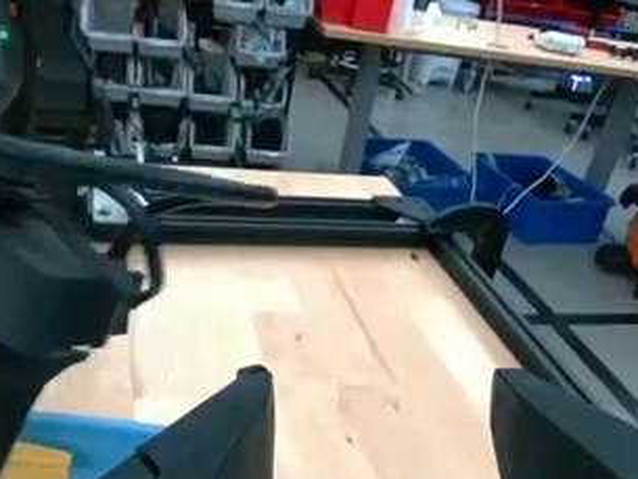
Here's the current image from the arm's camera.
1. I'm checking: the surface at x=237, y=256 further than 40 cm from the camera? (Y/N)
Y.
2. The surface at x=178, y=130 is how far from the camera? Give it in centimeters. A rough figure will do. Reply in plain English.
I'd say 219 cm.
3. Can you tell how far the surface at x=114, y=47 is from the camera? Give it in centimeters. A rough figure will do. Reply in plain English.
Depth: 205 cm.
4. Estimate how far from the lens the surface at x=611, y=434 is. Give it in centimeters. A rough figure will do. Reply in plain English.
Around 8 cm.
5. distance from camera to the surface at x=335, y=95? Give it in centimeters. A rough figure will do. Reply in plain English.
Somewhere near 388 cm.
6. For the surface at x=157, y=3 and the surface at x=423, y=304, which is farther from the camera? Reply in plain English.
The surface at x=157, y=3 is farther.
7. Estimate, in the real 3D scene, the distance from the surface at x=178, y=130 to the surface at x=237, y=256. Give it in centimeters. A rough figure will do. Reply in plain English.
About 166 cm.
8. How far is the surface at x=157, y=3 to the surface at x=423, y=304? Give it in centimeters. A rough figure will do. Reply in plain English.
Just about 174 cm.
